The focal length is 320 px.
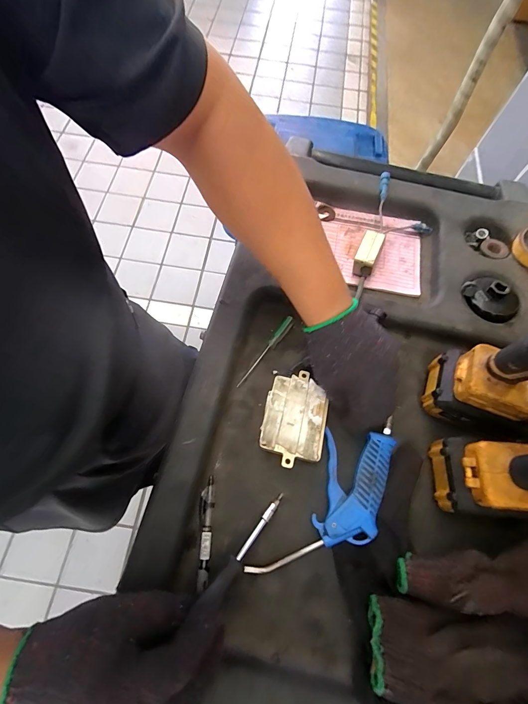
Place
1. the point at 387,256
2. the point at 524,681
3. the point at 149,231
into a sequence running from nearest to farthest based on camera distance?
the point at 524,681, the point at 387,256, the point at 149,231

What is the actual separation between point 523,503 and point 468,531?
0.08 metres

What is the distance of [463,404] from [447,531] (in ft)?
0.47

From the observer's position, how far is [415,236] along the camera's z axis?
51.6 centimetres

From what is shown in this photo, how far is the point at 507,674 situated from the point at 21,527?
53.5cm

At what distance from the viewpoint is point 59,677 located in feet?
0.72

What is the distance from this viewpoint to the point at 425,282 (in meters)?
0.49

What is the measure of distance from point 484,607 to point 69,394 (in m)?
0.42

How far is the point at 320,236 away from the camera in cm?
32.1

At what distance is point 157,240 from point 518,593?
1731mm

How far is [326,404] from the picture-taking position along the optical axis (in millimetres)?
391

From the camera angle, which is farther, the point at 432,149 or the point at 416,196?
the point at 432,149

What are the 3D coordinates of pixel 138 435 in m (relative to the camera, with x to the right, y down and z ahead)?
(-0.159, 0.106, 0.407)

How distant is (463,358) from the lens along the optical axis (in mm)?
364

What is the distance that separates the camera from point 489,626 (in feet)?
0.92

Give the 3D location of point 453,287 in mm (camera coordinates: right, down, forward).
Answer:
(268, -91, 455)

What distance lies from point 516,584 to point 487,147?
1019 millimetres

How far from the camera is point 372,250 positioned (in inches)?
17.99

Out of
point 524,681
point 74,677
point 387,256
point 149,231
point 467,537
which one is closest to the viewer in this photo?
point 74,677

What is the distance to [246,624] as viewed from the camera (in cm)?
31.9

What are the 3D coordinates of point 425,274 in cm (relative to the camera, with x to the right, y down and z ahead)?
(24.9, -12.0, 49.5)

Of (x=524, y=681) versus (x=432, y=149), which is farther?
(x=432, y=149)
